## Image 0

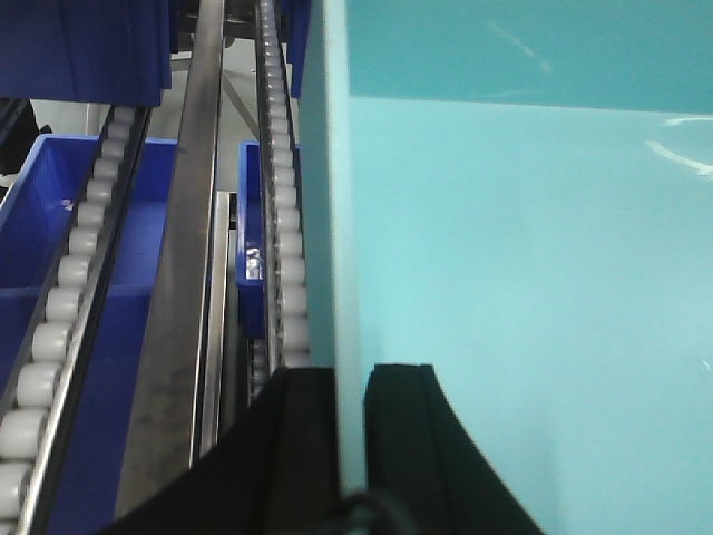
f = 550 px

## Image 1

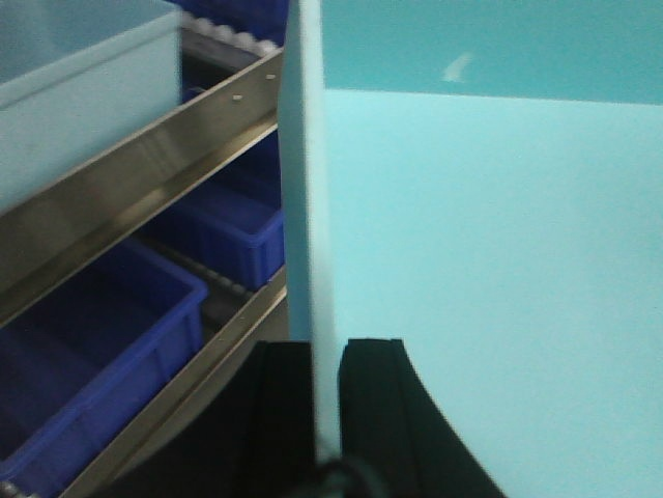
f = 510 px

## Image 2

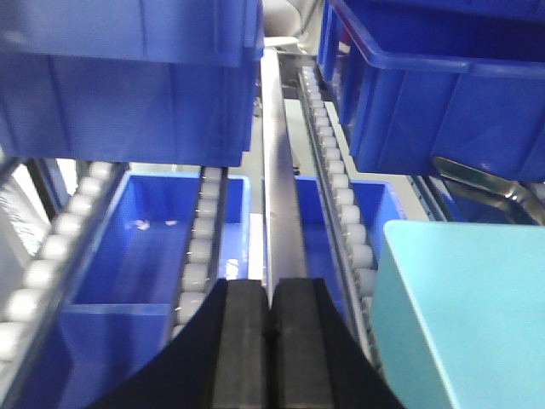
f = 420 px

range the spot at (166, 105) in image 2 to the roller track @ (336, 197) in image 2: 0.254 metres
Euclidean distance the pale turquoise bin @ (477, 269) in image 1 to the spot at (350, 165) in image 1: 0.071 metres
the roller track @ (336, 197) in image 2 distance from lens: 0.574 metres
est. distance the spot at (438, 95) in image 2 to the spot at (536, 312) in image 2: 0.259 metres
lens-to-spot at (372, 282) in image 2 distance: 0.425 metres
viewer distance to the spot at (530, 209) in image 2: 0.546 metres
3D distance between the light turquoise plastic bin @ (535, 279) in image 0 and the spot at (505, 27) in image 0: 0.105 metres
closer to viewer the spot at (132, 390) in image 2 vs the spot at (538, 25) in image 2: the spot at (132, 390) in image 2
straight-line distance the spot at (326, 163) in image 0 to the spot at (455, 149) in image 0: 0.119 metres
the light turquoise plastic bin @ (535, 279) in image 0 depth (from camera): 0.214 metres
